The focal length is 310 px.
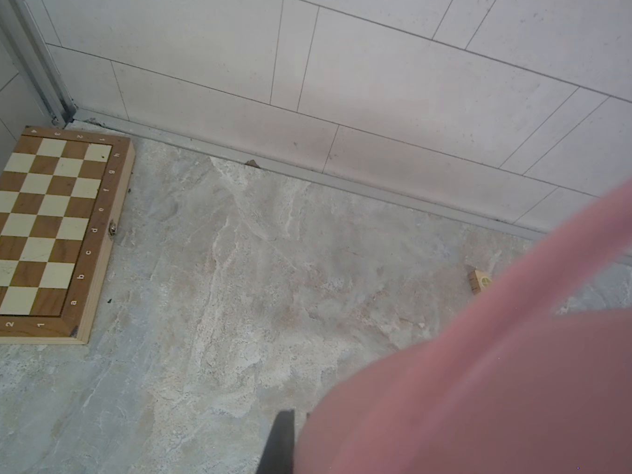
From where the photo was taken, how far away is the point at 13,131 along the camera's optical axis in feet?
1.274

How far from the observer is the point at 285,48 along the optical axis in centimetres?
36.3

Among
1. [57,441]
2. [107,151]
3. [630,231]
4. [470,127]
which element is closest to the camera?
[630,231]

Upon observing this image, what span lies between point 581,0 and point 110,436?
1.853 ft

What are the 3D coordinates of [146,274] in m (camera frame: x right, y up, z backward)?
(-0.196, -0.041, -0.344)

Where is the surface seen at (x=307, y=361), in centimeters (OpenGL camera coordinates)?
(-1.1, -13.1, -34.4)

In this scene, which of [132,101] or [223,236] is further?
[132,101]

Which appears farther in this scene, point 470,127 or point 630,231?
point 470,127

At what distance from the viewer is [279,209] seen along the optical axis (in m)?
0.429

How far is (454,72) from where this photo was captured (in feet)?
1.206

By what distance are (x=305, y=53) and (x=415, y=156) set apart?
20.7cm

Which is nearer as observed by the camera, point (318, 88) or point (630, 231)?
point (630, 231)

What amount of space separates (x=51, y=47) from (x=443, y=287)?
0.588 meters

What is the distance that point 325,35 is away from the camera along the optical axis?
348 mm

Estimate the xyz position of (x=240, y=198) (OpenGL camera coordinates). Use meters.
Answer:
(-0.106, 0.048, -0.423)

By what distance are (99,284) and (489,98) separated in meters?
0.482

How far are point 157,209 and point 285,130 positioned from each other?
0.204 m

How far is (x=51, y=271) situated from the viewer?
0.293 metres

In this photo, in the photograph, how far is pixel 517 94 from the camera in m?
0.380

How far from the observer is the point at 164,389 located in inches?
11.69

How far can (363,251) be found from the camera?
430 mm

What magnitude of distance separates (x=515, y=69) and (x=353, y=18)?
0.183 metres

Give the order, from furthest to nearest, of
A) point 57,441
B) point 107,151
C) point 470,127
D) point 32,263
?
point 470,127 > point 107,151 > point 32,263 > point 57,441
